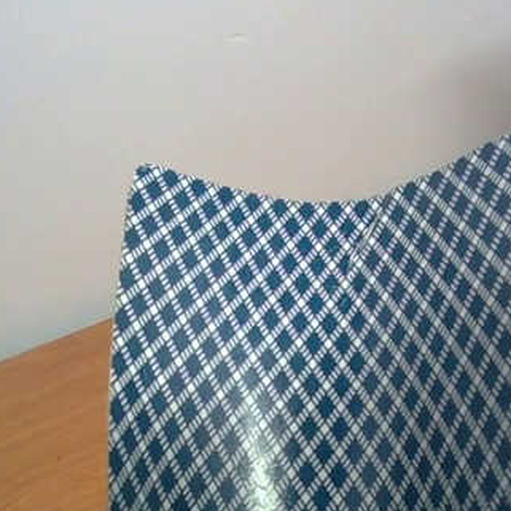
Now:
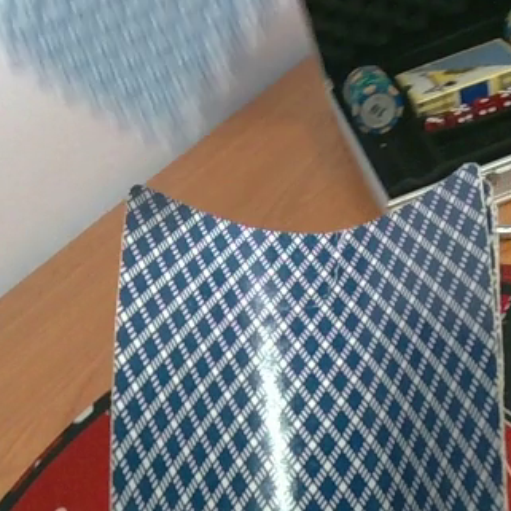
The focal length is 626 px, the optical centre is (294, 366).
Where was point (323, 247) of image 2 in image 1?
moved
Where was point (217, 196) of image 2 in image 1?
hidden
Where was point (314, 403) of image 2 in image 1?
moved
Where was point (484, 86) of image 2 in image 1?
out of view
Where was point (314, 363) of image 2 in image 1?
moved
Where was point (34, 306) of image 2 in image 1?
hidden
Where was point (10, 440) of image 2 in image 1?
hidden
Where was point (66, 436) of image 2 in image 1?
hidden
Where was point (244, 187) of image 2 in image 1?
hidden
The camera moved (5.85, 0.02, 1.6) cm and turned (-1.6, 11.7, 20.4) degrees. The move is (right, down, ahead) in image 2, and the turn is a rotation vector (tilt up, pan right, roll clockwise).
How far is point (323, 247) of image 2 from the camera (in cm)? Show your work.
Same point in image 1: it moved, so can't triangulate
Depth: about 8.6 cm
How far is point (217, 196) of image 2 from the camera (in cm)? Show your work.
Same point in image 1: hidden, so can't triangulate
Depth: about 55.0 cm
